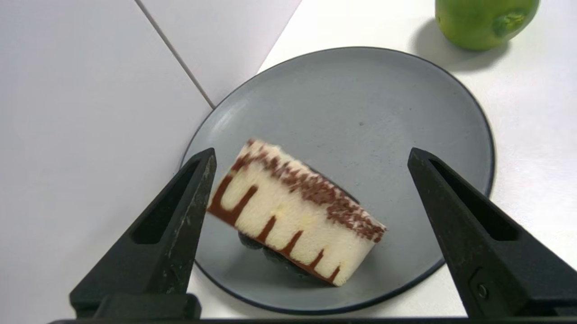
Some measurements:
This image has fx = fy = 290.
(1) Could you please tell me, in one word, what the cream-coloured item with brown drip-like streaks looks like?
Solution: Cake
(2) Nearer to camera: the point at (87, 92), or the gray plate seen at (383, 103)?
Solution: point at (87, 92)
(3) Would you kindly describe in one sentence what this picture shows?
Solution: A cream-coloured, cake-like piece with brown streaks sits on a grey plate between two black gripper fingers, with part of a green, fruit-like object on the white surface nearby.
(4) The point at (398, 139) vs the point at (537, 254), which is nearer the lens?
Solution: point at (537, 254)
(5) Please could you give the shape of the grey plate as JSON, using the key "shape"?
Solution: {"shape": "round"}
